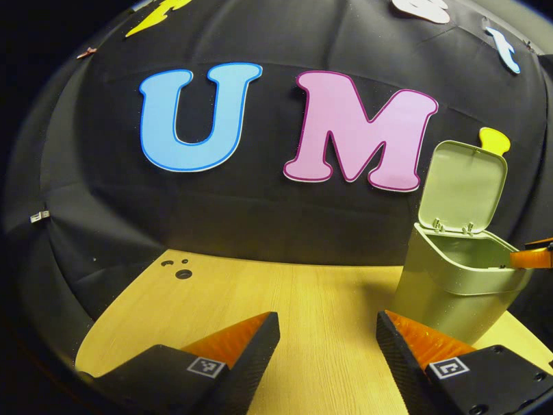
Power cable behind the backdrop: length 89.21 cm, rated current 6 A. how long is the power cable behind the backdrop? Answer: The power cable is 89.21 cm long.
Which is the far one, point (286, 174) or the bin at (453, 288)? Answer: Point (286, 174)
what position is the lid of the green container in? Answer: The lid is flipped up, so the container is open.
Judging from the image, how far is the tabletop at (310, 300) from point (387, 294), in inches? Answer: About 8.7 inches
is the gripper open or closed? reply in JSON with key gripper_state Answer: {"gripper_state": "open"}
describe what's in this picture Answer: A wrist-camera view of a light wood table with a green lidded bin on the right, two gripper fingers with orange pads in front, and a black backdrop with colourful letters behind.
